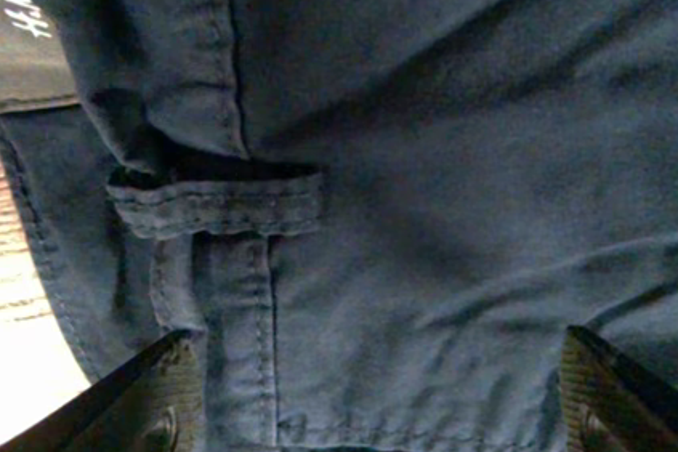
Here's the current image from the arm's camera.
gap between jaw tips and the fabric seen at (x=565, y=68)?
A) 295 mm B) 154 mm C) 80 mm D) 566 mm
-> C)
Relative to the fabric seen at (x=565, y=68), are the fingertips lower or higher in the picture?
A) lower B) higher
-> A)
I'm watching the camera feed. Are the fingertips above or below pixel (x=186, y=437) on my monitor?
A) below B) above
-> B)
